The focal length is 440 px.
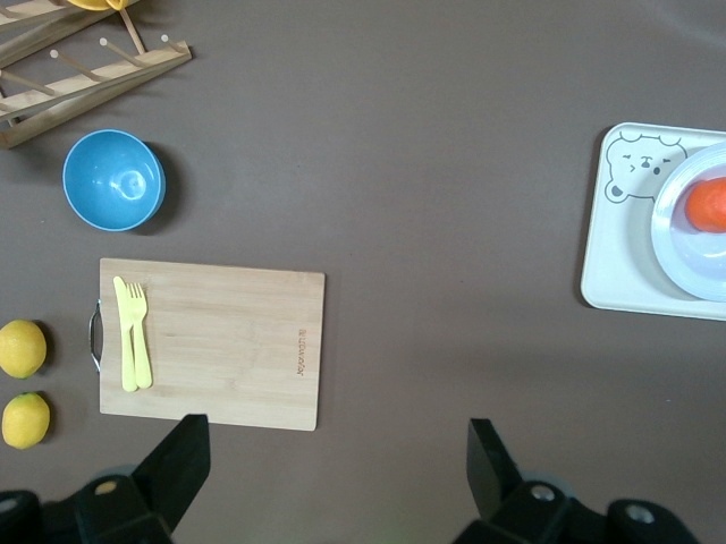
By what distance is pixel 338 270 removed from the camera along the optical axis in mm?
646

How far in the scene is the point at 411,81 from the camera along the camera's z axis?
61.6 cm

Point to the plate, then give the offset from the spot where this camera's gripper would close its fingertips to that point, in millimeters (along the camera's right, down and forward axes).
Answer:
(693, 260), offset (488, -87, 472)

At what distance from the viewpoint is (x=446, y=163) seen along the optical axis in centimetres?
62.8

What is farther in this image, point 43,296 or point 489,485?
point 43,296

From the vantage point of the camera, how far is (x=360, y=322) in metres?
0.653

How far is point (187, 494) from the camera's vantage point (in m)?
0.134

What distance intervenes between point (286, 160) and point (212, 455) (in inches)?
18.22

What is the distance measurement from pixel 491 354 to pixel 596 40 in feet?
1.536

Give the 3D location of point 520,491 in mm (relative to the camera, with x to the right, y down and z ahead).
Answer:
(38, 53, 108)

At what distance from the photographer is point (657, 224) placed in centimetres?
63.0

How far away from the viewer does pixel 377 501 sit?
0.683 metres

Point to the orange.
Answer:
(710, 204)

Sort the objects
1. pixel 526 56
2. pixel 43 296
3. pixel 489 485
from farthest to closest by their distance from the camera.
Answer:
1. pixel 43 296
2. pixel 526 56
3. pixel 489 485

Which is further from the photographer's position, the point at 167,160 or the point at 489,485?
the point at 167,160

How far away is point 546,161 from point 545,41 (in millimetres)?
165

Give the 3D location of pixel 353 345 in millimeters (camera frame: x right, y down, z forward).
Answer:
(-20, 102, 657)

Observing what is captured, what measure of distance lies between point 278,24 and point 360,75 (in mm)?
134

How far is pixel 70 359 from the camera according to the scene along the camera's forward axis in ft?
2.180
